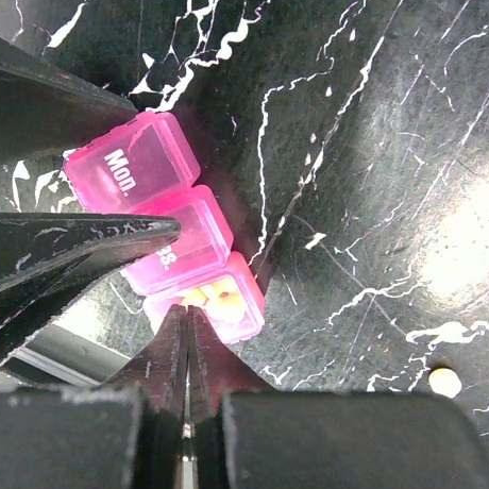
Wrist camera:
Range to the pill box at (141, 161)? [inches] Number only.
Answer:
5.3
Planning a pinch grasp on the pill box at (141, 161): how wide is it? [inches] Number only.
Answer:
1.0
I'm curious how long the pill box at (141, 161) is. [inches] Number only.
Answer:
1.6
